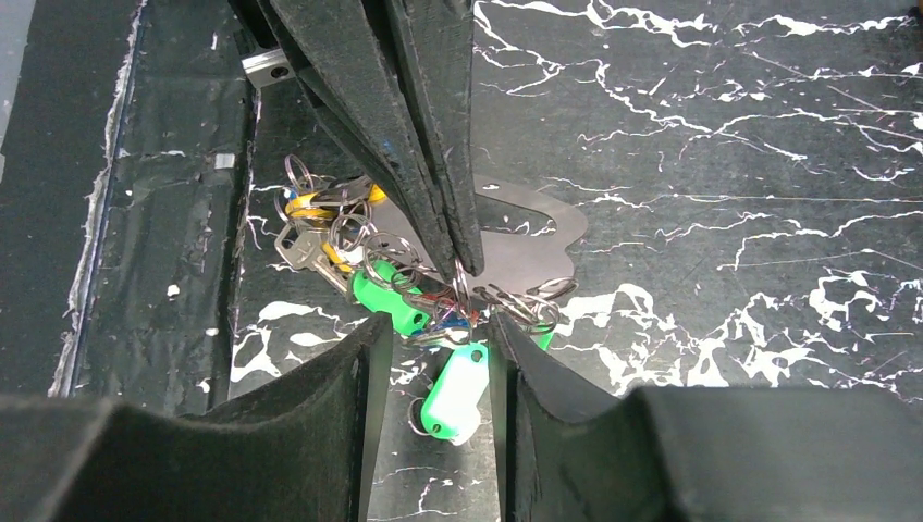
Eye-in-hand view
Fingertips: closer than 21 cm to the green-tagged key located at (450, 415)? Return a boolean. True
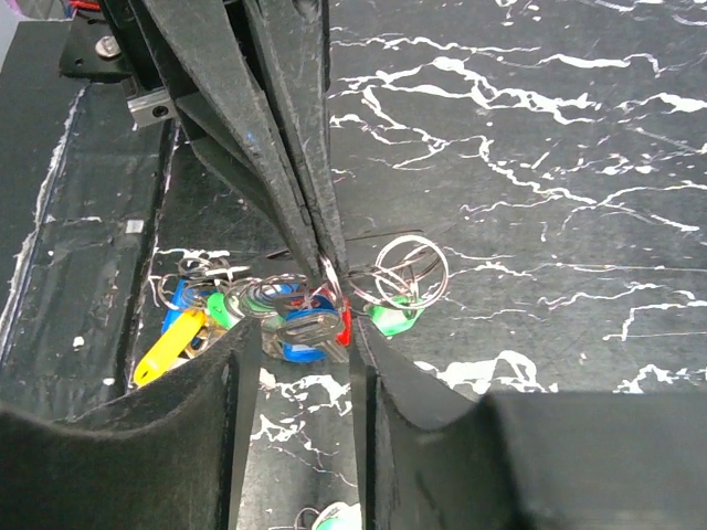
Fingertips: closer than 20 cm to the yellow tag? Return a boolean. True
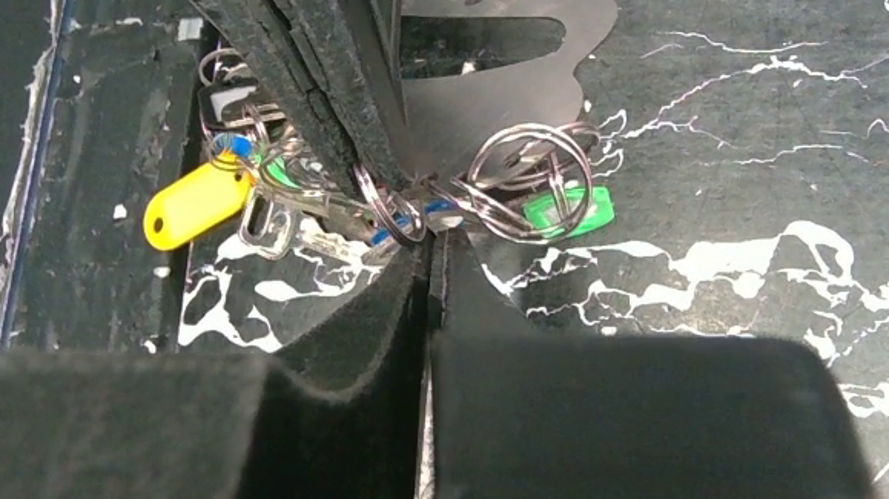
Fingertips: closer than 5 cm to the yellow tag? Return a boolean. False
